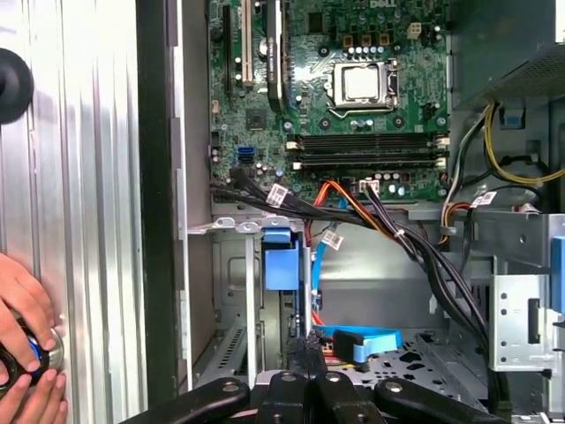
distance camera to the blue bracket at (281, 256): 226 millimetres
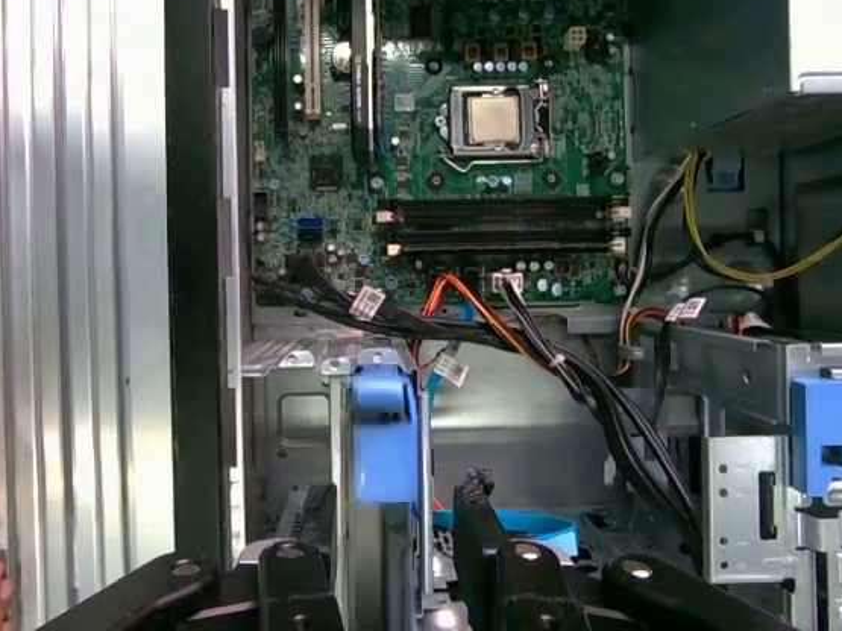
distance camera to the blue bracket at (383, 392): 234 millimetres
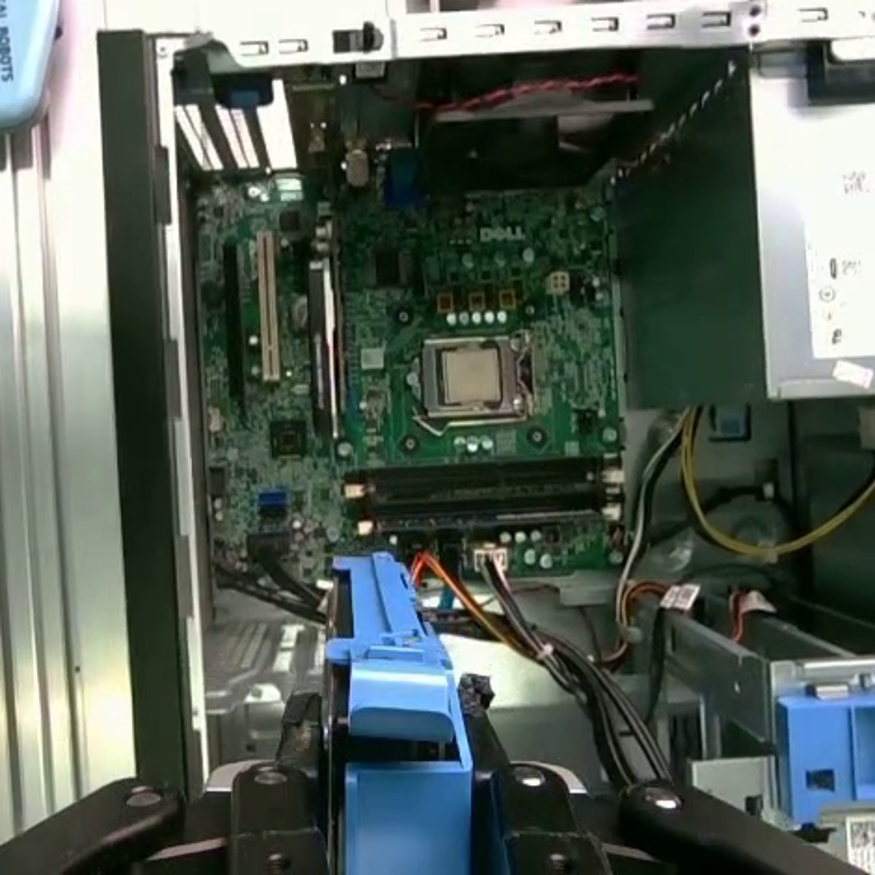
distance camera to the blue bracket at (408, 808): 115 millimetres
